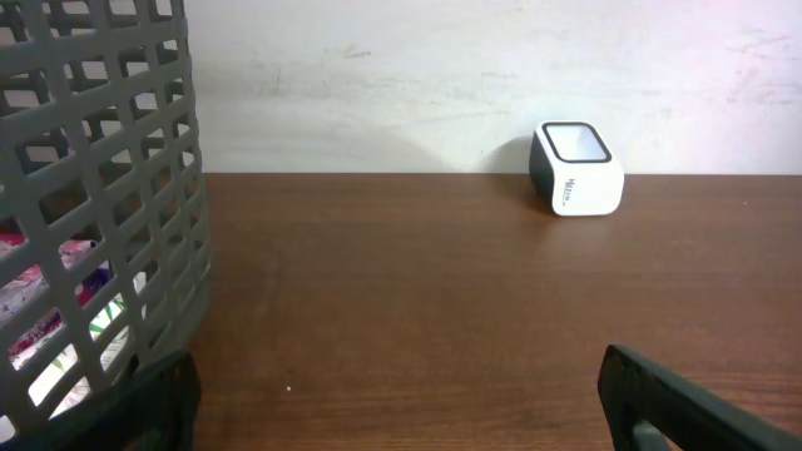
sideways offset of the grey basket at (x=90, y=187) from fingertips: left: 14 cm
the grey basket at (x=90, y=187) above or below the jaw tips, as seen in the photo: above
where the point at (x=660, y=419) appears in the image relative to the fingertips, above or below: below
